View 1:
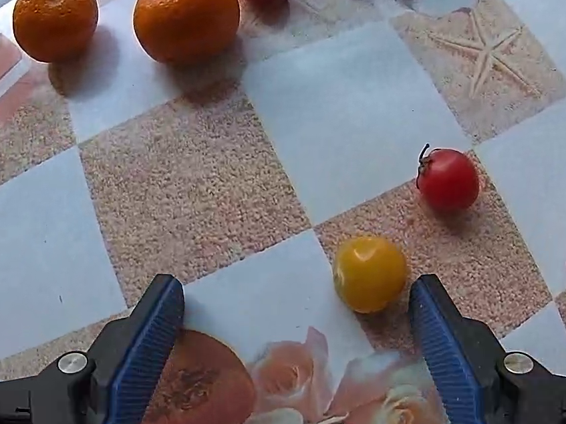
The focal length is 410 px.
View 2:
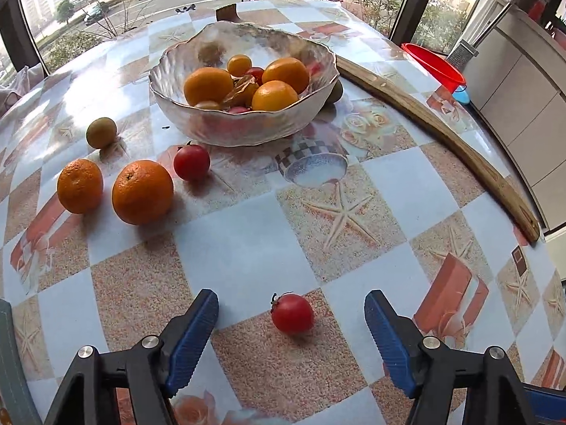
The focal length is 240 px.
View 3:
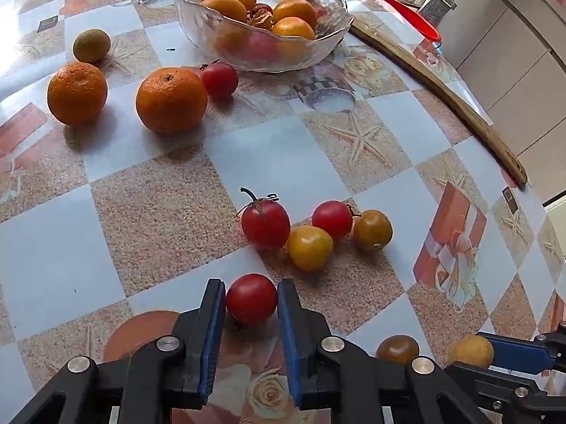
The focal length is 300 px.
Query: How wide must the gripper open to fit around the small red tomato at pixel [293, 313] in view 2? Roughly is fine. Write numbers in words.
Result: Two centimetres.
